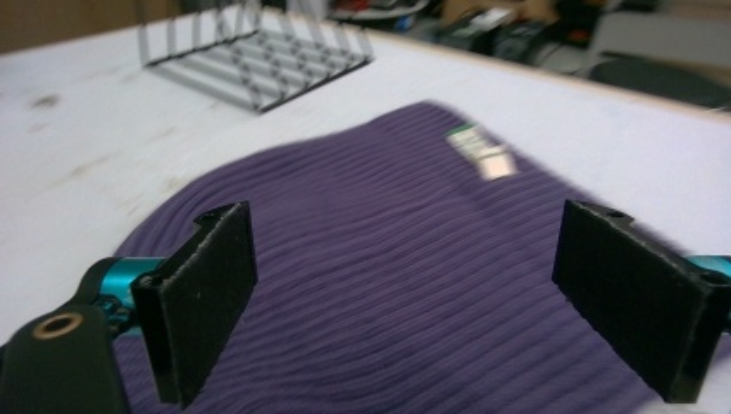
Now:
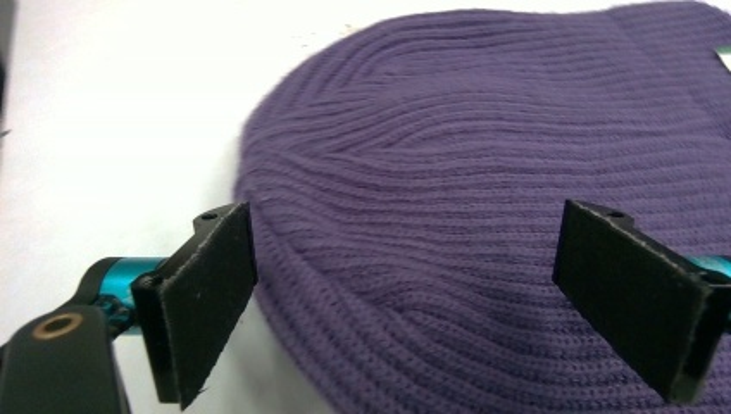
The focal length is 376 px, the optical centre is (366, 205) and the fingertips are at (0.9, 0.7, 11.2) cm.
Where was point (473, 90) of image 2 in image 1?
[281, 217]
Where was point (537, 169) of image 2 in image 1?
[341, 265]
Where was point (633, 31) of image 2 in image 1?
[391, 133]
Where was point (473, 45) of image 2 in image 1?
[277, 176]
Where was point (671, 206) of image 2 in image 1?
[441, 257]
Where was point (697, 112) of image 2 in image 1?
[444, 182]
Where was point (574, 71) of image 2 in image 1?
[358, 175]
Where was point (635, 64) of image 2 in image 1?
[398, 157]
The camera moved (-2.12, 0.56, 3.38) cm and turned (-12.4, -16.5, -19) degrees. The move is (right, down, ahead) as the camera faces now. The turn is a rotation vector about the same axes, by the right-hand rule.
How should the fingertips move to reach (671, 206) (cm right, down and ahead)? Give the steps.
Match in image 1: (441, 257)
Lens distortion: small
Corrected for the turn = (441, 257) rotated by (12.4, 16.5, 19) degrees = (550, 220)
Parallax in x = 550 - 671 = -121 px
Pixels from centre = 550 - 366 = 184 px
Depth = (focal length * move right - pixels from centre * move ahead) / parallax = (376 * (-2.12) - 184 * 3.38) / (-121) = (-797.12 - 621.92) / (-121) = -1419.04 / (-121) = 11.7 cm
Right of the camera = (x - centre x) * depth / focal length = (671 - 366) * 11.7 / 376 = 9.5 cm
Down from the camera = (y - centre y) * depth / focal length = (206 - 205) * 11.7 / 376 = 0.0 cm
Offset = (right, down, depth) - fingertips = (9.5, 0.0, 11.7) - (0.9, 0.7, 11.2) = (8.6, -0.7, 0.5) cm
Is that point where the fingertips would close? no
